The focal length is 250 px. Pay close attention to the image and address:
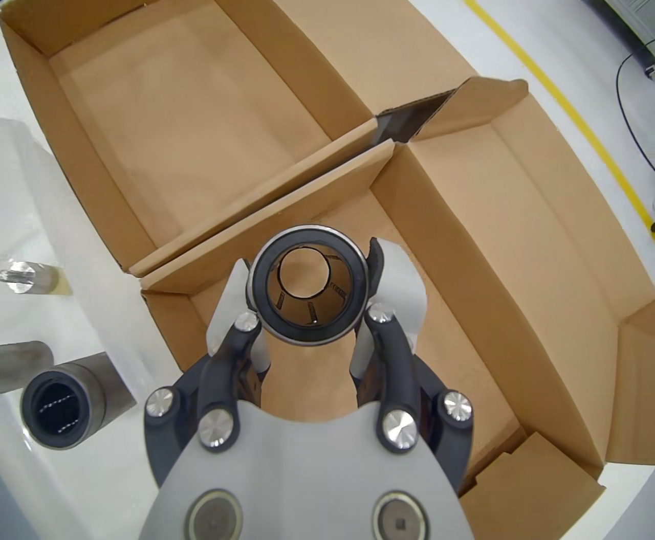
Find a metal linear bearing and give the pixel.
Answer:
(308, 291)

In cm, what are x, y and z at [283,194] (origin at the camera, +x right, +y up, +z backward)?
(-2.8, 4.9, -18.6)

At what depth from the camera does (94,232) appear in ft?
0.729

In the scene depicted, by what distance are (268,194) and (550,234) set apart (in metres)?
0.308

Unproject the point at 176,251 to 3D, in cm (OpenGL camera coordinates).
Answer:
(-9.6, 0.5, -16.3)

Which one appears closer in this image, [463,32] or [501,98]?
[501,98]

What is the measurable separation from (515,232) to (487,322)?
87mm

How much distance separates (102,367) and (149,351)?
0.043 metres

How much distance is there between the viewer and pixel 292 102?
10.15 inches

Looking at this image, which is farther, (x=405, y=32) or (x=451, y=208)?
(x=405, y=32)

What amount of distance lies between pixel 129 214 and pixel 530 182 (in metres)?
0.443

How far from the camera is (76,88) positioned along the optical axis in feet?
0.791

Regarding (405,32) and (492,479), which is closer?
(492,479)

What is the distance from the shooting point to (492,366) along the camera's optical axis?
0.741 ft

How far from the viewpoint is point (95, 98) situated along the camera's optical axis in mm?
241

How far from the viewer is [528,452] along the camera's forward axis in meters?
0.202

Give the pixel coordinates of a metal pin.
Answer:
(26, 276)

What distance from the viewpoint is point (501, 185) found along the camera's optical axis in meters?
0.244

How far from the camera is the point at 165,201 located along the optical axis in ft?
0.753
